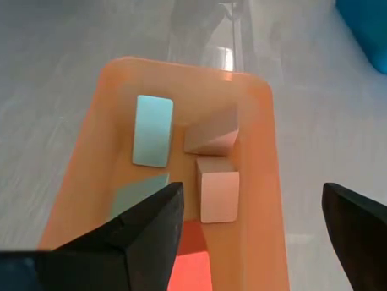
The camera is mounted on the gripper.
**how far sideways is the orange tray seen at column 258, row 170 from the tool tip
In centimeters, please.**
1.6 cm to the right

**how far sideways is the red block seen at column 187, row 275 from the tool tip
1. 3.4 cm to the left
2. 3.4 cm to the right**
1

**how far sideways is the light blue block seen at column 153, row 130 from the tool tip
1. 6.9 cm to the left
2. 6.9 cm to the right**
1

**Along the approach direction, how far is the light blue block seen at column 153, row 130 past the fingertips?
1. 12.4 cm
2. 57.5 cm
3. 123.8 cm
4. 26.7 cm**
1

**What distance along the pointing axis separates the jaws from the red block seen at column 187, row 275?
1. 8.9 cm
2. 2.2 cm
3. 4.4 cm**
3

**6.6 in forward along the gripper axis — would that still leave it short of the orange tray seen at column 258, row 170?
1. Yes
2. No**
2

